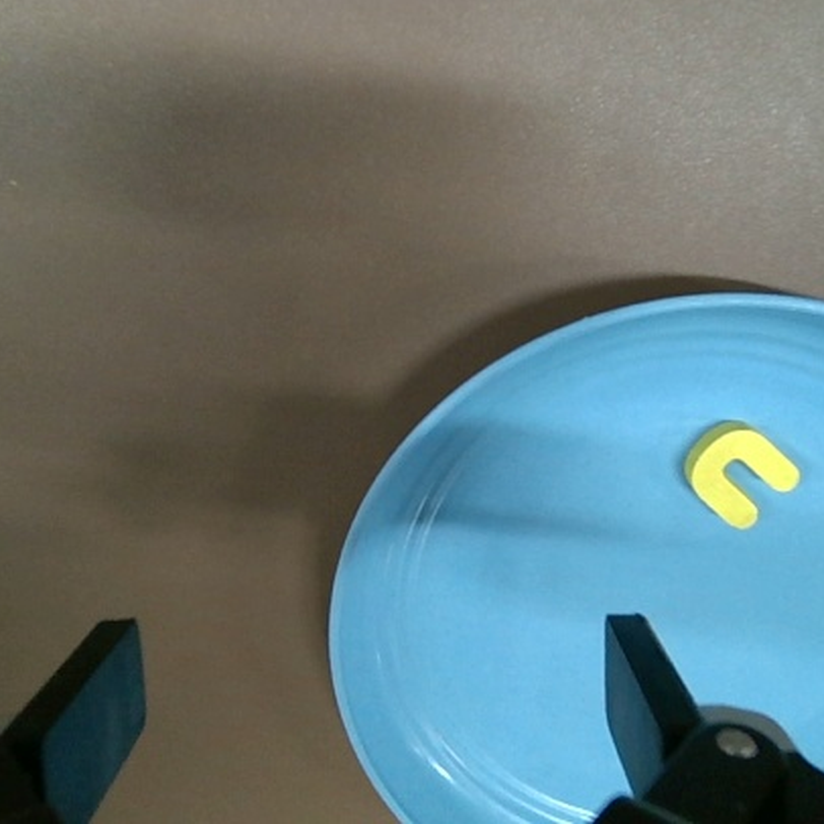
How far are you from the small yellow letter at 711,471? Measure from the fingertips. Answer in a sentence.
Distance is 0.097m.

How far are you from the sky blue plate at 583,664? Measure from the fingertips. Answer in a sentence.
Distance is 0.094m.

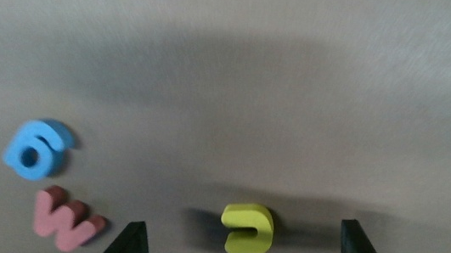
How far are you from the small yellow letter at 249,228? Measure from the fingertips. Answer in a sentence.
Distance is 0.003m.

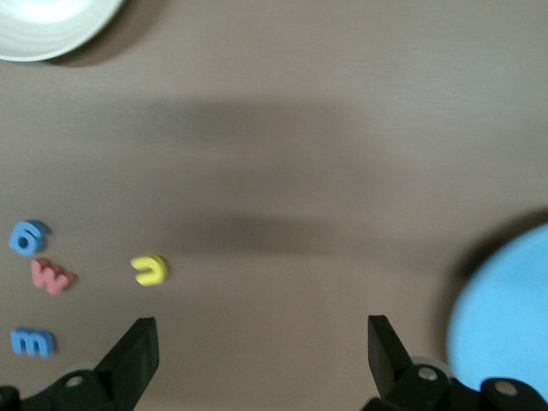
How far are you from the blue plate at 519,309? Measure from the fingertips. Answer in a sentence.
Distance is 0.216m.

